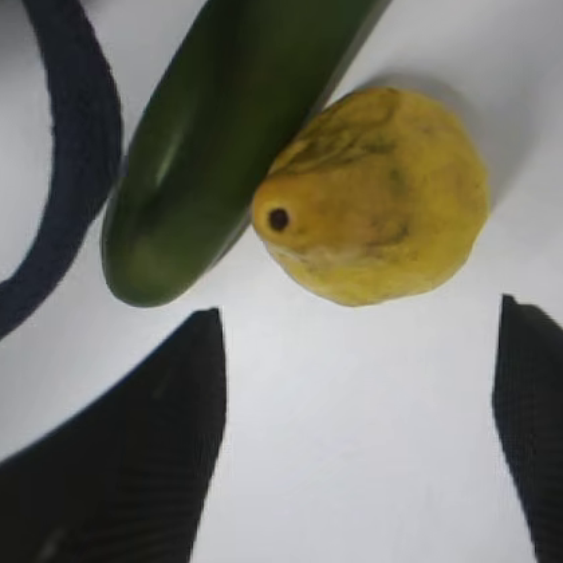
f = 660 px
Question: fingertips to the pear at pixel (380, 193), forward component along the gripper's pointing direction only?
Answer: 58 millimetres

